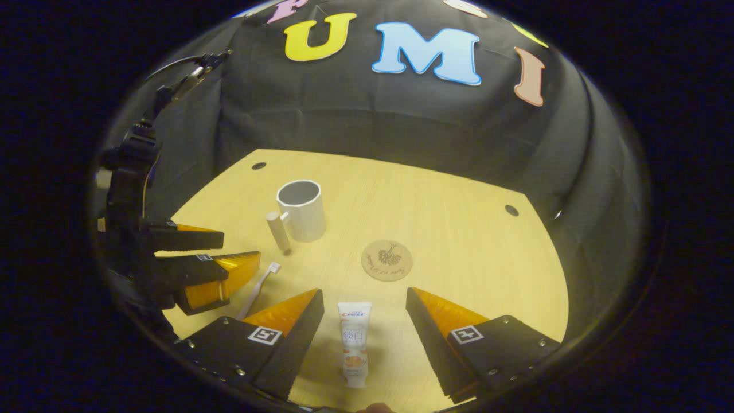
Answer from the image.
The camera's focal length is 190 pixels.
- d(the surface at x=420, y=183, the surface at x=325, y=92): 52.3 centimeters
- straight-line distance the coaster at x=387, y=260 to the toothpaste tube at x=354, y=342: 16.8 centimeters
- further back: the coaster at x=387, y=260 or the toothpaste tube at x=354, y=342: the coaster
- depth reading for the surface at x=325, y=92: 54.7 centimeters
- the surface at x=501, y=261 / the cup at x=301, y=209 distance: 41.3 centimeters
